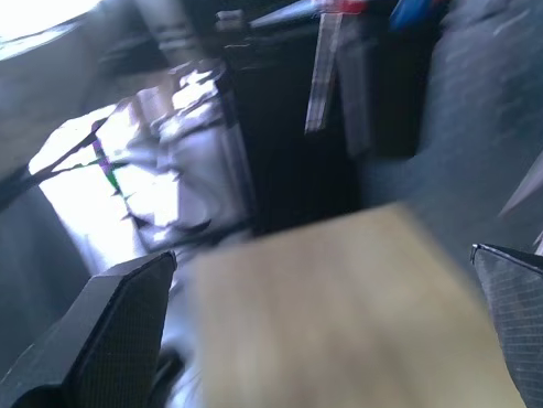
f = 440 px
| the spot at pixel (301,363) range from camera | 39.6 cm |
| the spot at pixel (4,84) range from camera | 21.9 cm |
| farther one between the spot at pixel (102,340) and the spot at pixel (51,125) | the spot at pixel (51,125) |
| nearest pick (the spot at pixel (350,275), the spot at pixel (78,393)) | the spot at pixel (78,393) |
| line length the spot at pixel (301,363) to the spot at pixel (4,84) | 31.4 cm |
| range to the spot at pixel (115,383) | 7.0 cm |
| the spot at pixel (350,275) → the spot at pixel (115,383) length | 43.5 cm |
